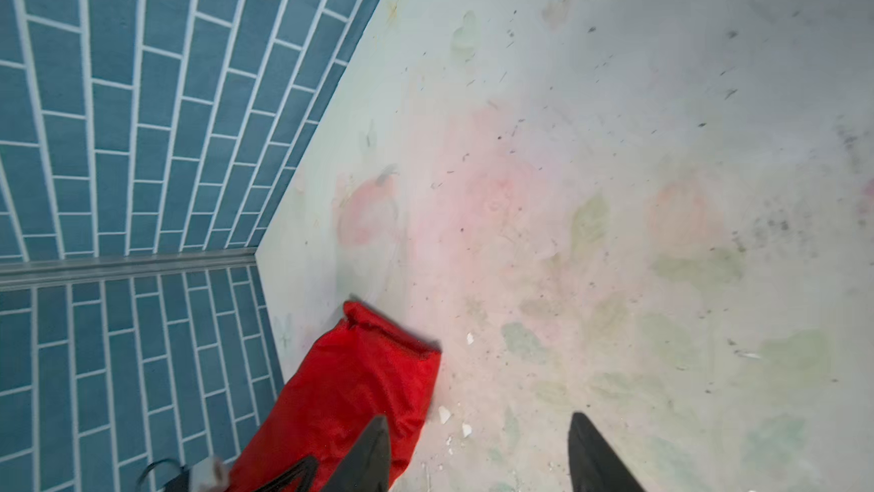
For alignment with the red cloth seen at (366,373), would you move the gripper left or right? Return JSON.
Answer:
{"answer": "left"}
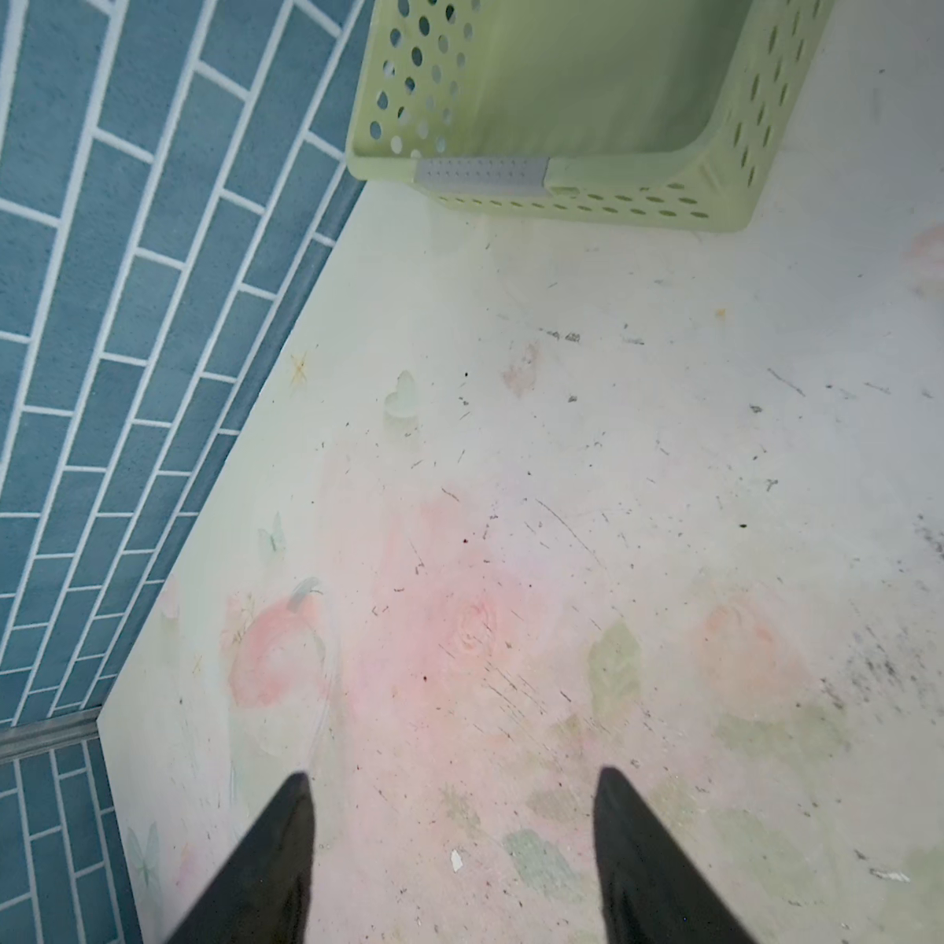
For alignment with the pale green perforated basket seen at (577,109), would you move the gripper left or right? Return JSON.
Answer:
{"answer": "right"}
